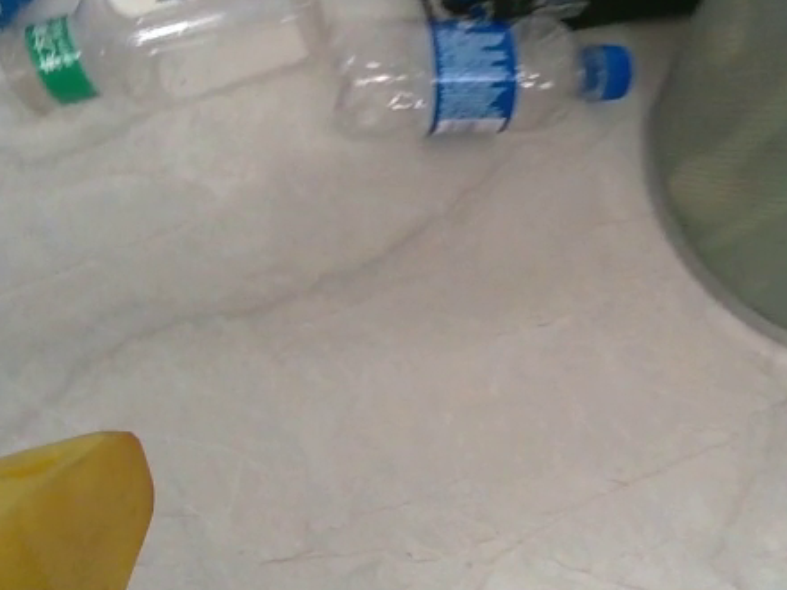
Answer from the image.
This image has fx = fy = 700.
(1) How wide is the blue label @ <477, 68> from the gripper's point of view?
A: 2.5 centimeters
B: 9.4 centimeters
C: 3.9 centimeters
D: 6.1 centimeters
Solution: C
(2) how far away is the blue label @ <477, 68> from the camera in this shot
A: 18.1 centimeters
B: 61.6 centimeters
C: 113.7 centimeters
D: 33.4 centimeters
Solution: D
